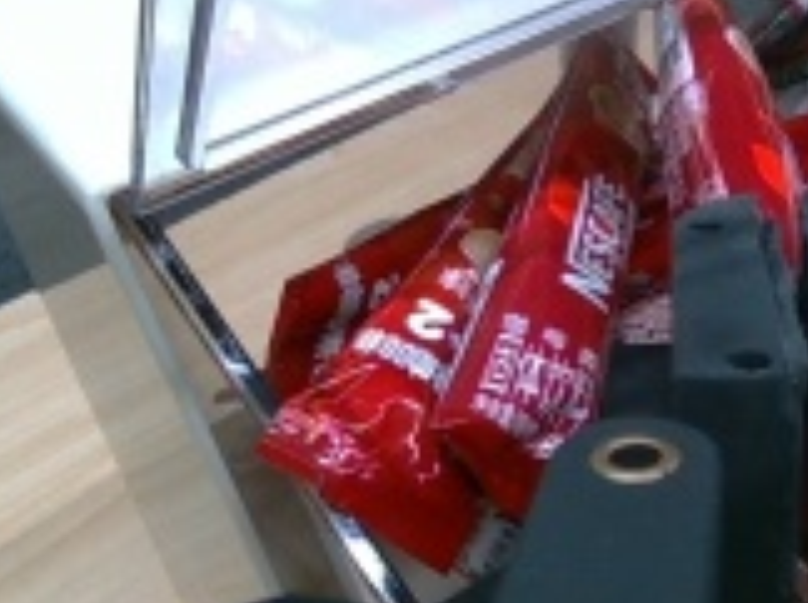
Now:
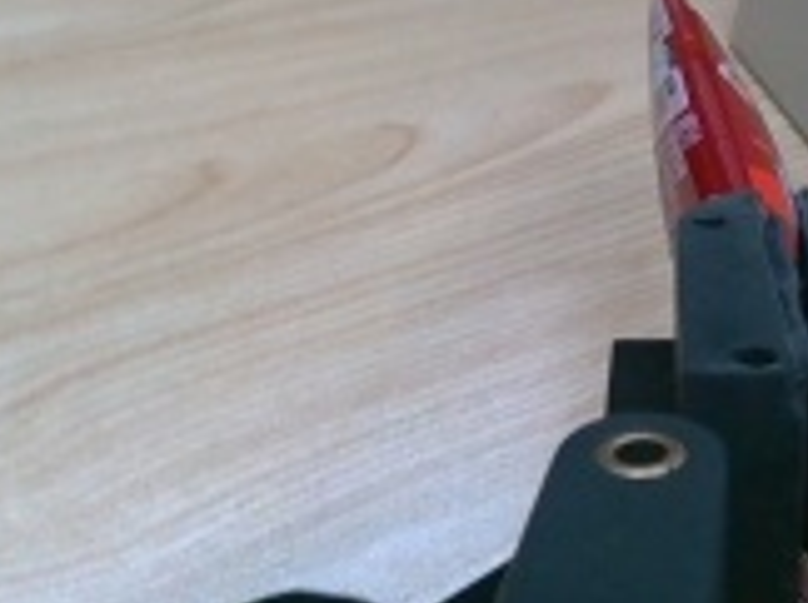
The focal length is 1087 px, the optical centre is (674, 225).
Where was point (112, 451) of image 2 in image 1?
out of view
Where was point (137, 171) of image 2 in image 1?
out of view
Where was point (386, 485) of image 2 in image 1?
out of view
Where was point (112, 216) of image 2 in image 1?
out of view
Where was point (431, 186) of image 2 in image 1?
out of view
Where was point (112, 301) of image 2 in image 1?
out of view
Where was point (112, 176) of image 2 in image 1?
out of view
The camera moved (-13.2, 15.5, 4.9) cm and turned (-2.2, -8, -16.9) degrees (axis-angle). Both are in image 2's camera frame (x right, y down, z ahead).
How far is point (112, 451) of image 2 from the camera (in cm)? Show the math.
Match in image 1: out of view, so can't triangulate
Estimated depth ≈ 17.8 cm
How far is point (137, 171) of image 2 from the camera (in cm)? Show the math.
Match in image 1: out of view, so can't triangulate
Estimated depth ≈ 22.0 cm
